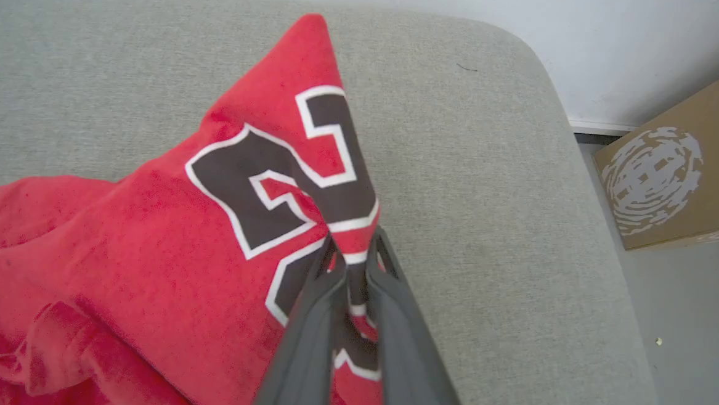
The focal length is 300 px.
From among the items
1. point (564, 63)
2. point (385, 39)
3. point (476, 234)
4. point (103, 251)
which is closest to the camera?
point (103, 251)

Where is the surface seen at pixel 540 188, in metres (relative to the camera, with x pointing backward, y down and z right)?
(-0.245, -0.011, 0.146)

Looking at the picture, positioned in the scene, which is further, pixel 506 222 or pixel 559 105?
pixel 559 105

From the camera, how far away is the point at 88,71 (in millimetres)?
204

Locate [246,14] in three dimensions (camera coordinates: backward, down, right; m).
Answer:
(-0.258, -0.165, -0.100)

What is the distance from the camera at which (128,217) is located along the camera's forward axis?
0.390 ft

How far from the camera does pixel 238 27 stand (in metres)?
0.25

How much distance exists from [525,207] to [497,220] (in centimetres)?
3.1

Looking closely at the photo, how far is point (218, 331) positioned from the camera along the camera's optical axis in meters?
0.11

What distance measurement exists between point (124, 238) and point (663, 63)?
777 mm

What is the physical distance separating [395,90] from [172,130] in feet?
0.55

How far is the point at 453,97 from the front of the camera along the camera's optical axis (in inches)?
10.36

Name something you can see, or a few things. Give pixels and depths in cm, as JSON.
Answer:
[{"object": "garment", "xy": [149, 232], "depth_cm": 11.8}, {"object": "brown cardboard box", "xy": [673, 164], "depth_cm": 55.0}]

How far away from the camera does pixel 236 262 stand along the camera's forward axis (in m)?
0.12

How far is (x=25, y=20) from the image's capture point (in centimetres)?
21.6

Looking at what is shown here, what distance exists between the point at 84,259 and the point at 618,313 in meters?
0.32

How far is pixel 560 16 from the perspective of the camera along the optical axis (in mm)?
421

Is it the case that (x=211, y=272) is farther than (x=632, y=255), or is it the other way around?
(x=632, y=255)
